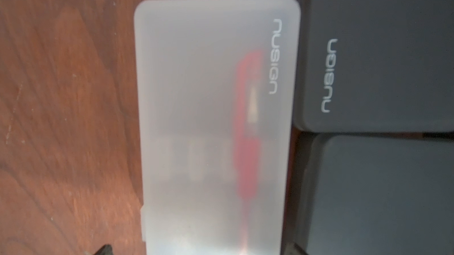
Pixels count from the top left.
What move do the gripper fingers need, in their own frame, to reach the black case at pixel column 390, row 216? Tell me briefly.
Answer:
It needs 9cm to the right, 2cm up and 0cm forward.
